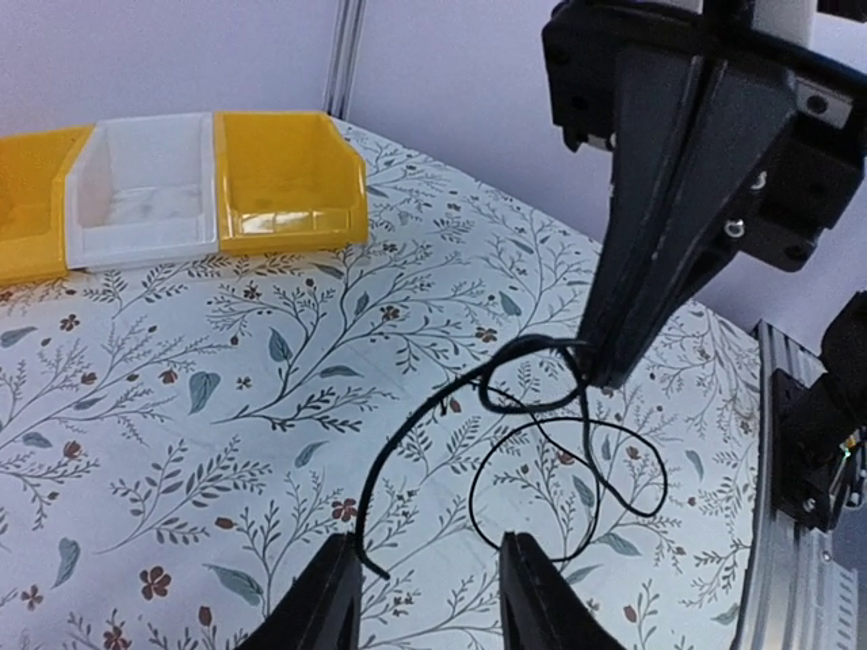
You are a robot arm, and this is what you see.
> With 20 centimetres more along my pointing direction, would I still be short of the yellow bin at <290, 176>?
yes
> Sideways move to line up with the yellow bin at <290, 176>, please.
left 15.1 centimetres
